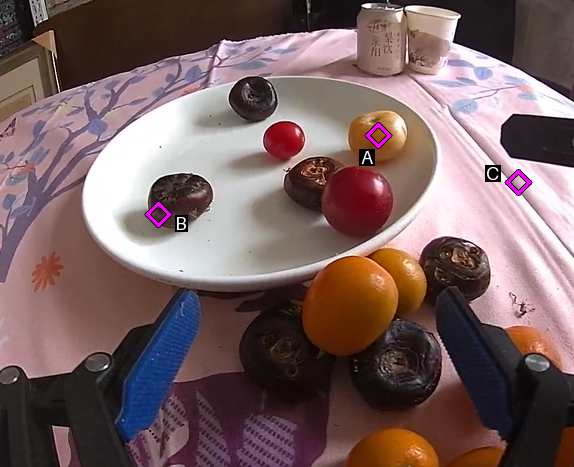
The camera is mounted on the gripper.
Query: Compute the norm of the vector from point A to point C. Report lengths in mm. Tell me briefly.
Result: Around 124 millimetres, point to point.
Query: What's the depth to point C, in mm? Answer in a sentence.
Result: It's 227 millimetres away.
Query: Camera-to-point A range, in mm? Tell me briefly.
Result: 225 millimetres, roughly.
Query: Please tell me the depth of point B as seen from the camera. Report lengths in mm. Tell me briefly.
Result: About 203 millimetres from the camera.
